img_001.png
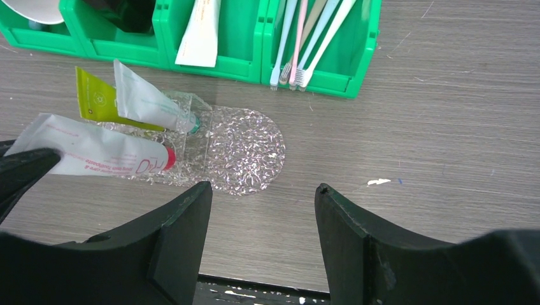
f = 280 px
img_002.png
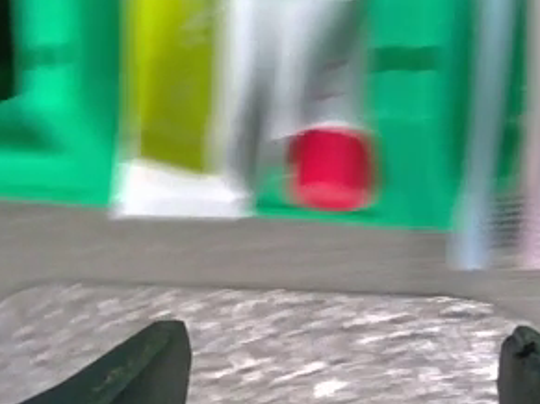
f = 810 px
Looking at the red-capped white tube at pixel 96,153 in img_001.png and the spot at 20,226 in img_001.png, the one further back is the spot at 20,226 in img_001.png.
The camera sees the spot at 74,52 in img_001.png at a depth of 37.3 cm.
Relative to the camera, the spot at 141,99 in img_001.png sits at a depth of 24.7 cm.
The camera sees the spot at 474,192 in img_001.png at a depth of 34.6 cm.
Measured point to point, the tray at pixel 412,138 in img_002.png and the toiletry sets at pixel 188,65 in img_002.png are 7.3 cm apart.
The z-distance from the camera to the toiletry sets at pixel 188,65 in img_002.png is 25.5 cm.
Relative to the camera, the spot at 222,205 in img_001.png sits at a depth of 37.5 cm.
